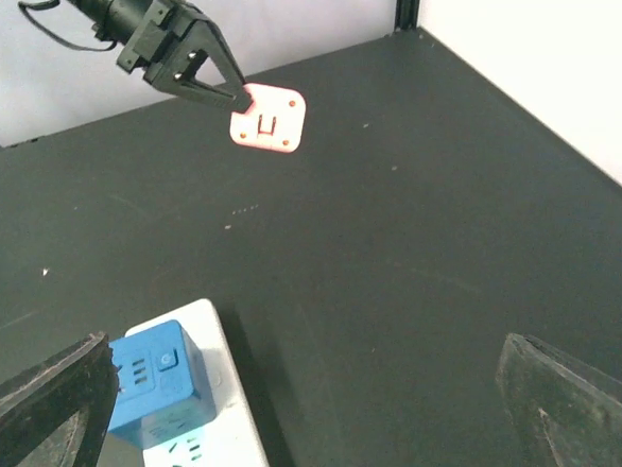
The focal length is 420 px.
Prompt: A mislabeled point sits on the blue cube seen at (157, 383) although it was supposed to mark the pink plug seen at (268, 120). Is the mistake an offset to the right or left?
Response: left

Prompt: If a robot used the pink plug seen at (268, 120)'s position as its estimate of where the blue cube seen at (157, 383) is, which way would that estimate be off in the image, right or left?
Response: right

